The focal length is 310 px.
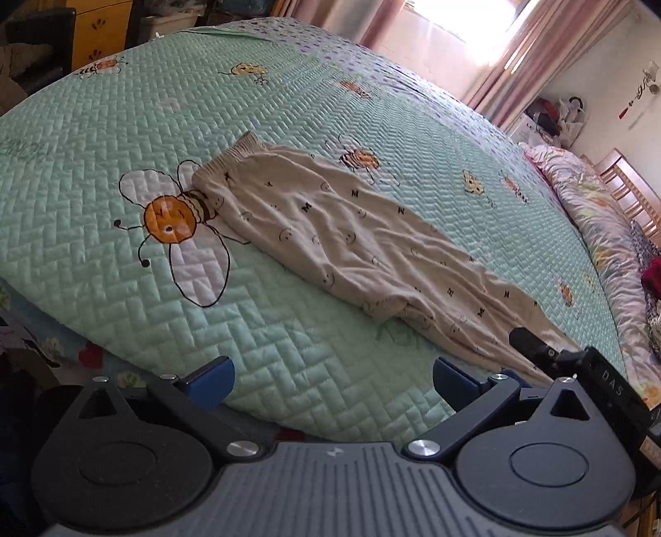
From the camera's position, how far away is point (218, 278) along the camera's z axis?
10.34 inches

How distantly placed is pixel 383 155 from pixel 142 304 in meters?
0.481

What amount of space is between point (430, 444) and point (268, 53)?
94.8 cm

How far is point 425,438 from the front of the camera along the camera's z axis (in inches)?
2.62

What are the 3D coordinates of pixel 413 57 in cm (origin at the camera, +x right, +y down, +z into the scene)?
(64.4, -184.7, 194.8)

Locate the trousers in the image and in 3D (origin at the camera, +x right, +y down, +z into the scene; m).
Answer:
(351, 231), at (0.020, -0.061, 0.351)

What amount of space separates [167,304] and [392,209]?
1.029ft

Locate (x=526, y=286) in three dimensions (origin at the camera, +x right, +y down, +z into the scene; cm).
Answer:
(36.7, 0.3, 50.7)

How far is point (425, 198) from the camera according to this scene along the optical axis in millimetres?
510

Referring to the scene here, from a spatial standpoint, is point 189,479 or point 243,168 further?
point 243,168

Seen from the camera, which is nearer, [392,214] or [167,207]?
[167,207]

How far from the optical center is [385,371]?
0.285 m

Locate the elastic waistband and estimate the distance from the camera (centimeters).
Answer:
[231,159], 32.5 centimeters

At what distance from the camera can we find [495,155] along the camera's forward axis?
1.023 m

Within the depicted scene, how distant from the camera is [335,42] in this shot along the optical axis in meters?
1.119

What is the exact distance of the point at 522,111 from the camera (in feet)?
6.229

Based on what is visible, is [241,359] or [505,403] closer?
[505,403]

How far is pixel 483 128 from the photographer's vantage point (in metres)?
1.274

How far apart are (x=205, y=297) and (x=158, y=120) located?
1.002ft

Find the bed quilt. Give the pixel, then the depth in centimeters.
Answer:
(289, 103), 52.1 centimeters
